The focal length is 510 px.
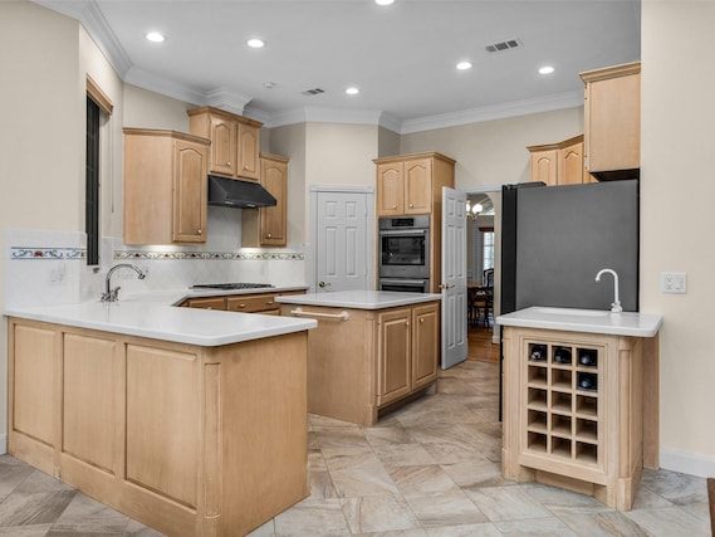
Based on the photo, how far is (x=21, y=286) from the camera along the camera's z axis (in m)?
2.95

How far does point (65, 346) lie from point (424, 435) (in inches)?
85.6

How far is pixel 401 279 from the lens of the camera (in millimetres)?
5790

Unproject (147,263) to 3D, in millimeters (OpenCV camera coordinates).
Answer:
(-1950, -47, 4668)

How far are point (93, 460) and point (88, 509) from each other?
210 mm

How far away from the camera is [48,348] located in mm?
2615

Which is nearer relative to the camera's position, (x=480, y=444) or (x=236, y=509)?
(x=236, y=509)

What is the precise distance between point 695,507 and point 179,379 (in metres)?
2.37

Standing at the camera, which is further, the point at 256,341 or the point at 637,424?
the point at 637,424

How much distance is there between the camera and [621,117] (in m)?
2.96

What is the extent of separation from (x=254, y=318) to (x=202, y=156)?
2.97 metres

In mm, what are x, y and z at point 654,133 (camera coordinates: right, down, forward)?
(1618, -734, 2825)

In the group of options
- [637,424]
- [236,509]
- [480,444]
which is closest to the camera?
[236,509]

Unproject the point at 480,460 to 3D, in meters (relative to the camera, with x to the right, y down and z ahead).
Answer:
(0.70, 1.09, 2.90)

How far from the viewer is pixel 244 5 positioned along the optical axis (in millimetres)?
3473

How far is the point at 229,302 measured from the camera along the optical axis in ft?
15.3

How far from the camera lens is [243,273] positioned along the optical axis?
5692 millimetres

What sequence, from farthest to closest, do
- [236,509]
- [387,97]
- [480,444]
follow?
[387,97]
[480,444]
[236,509]

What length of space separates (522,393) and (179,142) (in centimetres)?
363

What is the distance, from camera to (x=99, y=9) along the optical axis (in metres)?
3.41

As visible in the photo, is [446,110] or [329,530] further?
[446,110]

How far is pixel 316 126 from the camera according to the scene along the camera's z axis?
5.87m

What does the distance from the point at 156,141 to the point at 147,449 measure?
3.18m
